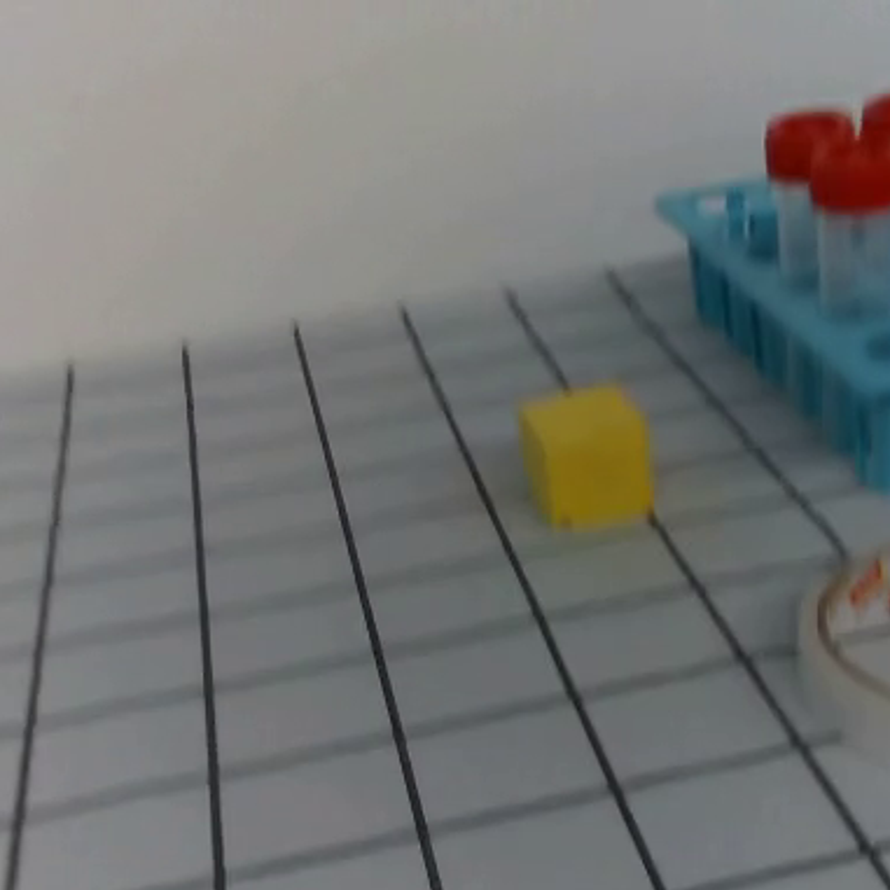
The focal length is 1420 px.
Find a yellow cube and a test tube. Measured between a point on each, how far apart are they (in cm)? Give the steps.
Yellow cube: at (585, 437), depth ≈ 46.1 cm
Test tube: at (797, 134), depth ≈ 47.4 cm
Difference in the image plane ≈ 12.4 cm
Depth difference = 47.4 - 46.1 = 1.3 cm
Straight-line distance = sqrt(difference in the image plane^2 + depth difference^2) = sqrt(12.4^2 + 1.3^2) = 12.5 cm
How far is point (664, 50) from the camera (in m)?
0.624
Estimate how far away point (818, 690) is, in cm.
37.5
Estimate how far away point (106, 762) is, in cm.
39.0
